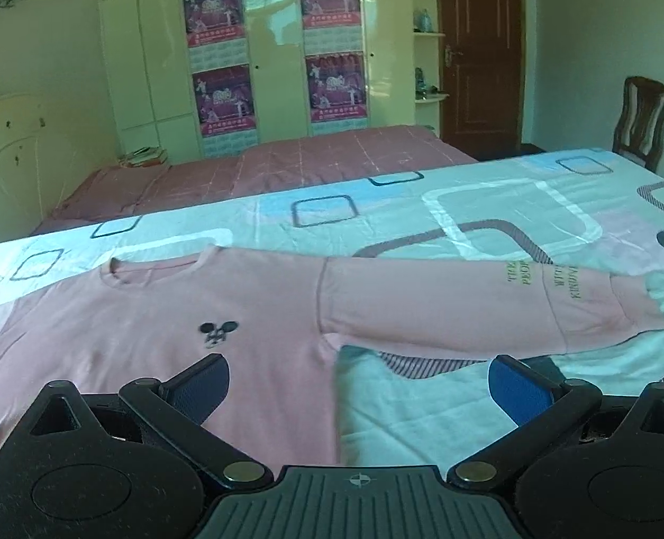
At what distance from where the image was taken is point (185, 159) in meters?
2.519

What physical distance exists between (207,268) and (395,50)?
2.386 metres

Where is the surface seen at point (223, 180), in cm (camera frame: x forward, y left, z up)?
(171.4, 49.4, 39.7)

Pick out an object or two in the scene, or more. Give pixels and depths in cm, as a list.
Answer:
- patterned bedspread (519, 214): 55.7 cm

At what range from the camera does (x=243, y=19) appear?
6.861ft

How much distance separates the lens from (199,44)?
213.3 cm

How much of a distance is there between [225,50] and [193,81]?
286 mm

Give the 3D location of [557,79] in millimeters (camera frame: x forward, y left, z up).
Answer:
(2566, -1819, 1564)

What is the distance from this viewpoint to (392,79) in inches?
95.32

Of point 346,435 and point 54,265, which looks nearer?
point 346,435

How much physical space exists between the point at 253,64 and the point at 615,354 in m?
2.528

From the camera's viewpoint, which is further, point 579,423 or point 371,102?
point 371,102

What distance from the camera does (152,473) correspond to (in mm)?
54

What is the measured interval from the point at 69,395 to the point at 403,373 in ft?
0.983

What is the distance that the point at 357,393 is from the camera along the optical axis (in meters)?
0.326

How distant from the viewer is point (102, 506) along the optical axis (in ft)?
0.143

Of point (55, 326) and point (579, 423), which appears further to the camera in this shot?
point (55, 326)

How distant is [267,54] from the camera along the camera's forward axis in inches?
88.12
